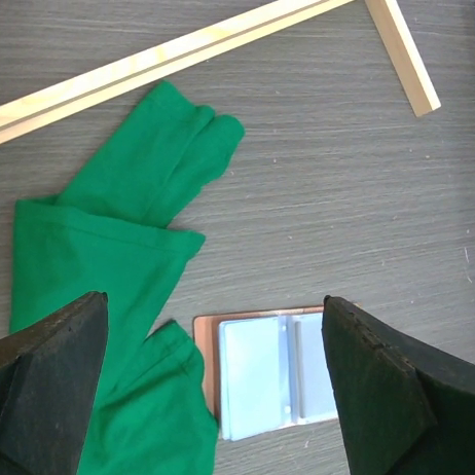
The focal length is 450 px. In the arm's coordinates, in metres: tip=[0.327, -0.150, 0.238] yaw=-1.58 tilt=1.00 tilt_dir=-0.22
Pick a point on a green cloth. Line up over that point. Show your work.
Green cloth: at (95, 244)
Going straight down, the gripper lands at: (137, 297)
Gap right in the image ~ -0.030 m
Gap up in the image ~ 0.038 m
Image right, in the arm's axes = (cos(yaw), sin(yaw)) = (cos(-1.58), sin(-1.58)) = (-0.009, -1.000)
Image up, in the arm's axes = (-sin(yaw), cos(yaw)) = (1.000, -0.009)
Move = gap right * image right + gap up * image up = -0.030 * (-0.009, -1.000) + 0.038 * (1.000, -0.009) = (0.038, 0.030) m
Goal = tip + move = (0.327, -0.150) + (0.038, 0.030) = (0.365, -0.120) m
Length of the move = sqrt(0.038**2 + 0.030**2) = 0.048 m
Already lined up (within 0.02 m)? 0.048 >= 0.02, so no
